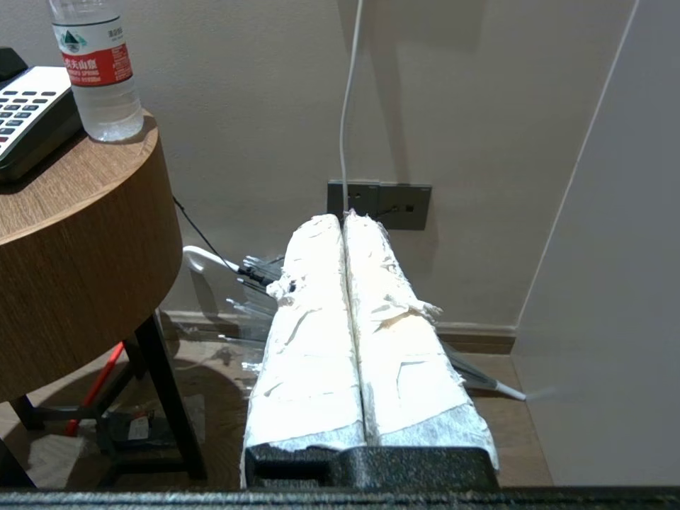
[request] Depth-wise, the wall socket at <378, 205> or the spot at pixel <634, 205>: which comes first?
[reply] Going with the spot at pixel <634, 205>.
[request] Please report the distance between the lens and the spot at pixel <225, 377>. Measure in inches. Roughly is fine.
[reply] I'd say 36 in.
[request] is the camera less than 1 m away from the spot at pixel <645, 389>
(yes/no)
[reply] yes
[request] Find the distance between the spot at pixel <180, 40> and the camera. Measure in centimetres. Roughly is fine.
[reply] It's 63 cm away.
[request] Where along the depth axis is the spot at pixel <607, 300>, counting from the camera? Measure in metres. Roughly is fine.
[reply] The spot at pixel <607, 300> sits about 0.67 m away.
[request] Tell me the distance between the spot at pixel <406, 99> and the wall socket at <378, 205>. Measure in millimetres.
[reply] Roughly 187 mm.
